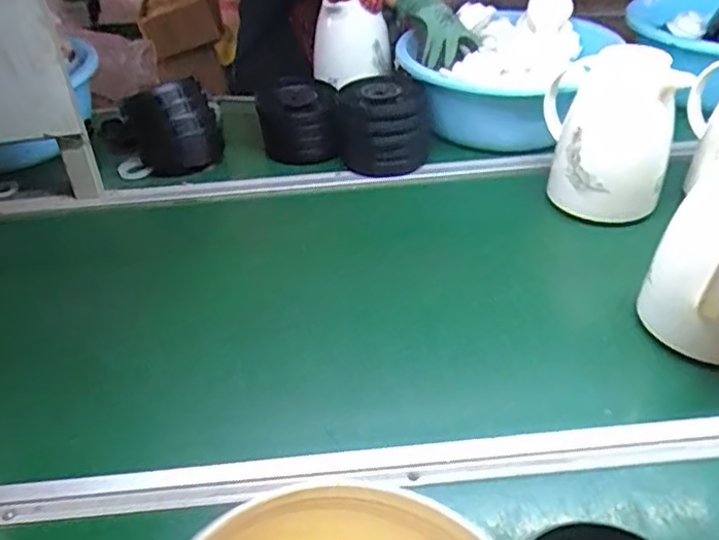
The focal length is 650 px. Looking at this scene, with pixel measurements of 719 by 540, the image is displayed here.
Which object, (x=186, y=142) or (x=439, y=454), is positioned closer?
(x=439, y=454)

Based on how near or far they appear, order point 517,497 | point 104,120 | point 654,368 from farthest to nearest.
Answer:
point 104,120
point 654,368
point 517,497

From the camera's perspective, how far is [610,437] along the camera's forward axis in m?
0.64

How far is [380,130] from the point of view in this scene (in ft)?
3.05

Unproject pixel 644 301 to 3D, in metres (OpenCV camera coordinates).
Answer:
(0.319, 0.035, 0.759)

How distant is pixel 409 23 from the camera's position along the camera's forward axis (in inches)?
42.04

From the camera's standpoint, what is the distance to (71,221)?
0.83 meters

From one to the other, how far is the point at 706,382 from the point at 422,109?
1.622ft

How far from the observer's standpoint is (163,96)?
88.4 centimetres

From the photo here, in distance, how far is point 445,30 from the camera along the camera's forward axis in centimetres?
102.9

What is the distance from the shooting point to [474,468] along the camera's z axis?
60.9cm

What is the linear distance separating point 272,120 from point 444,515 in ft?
2.60

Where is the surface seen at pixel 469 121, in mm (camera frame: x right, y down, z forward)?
(154, -211, 938)

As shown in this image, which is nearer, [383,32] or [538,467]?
[538,467]

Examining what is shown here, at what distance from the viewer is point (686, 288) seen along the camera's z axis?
2.400 ft

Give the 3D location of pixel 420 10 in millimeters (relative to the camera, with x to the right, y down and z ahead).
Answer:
(93, -400, 1018)

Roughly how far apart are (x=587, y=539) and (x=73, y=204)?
2.404ft

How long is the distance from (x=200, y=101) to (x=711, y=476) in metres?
0.75

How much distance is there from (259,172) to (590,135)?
1.473ft

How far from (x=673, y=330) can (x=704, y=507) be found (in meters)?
0.21

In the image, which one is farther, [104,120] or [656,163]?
[104,120]

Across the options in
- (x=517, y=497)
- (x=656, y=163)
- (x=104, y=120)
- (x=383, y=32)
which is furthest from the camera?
(x=383, y=32)

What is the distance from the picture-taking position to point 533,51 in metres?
1.10
